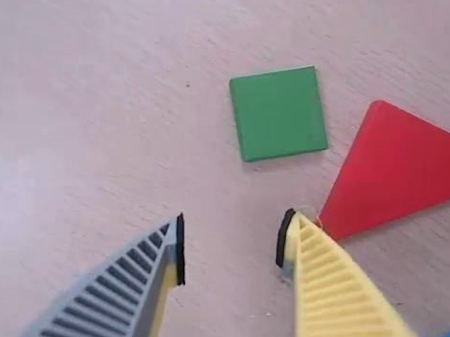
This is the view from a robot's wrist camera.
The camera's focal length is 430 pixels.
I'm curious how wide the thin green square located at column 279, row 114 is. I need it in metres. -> Approx. 0.037 metres.
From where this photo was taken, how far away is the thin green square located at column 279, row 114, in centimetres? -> Approx. 18.0 centimetres.
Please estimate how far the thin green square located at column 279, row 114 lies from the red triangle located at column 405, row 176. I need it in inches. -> Approx. 2.4 inches.
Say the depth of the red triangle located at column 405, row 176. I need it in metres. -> Approx. 0.185 metres.
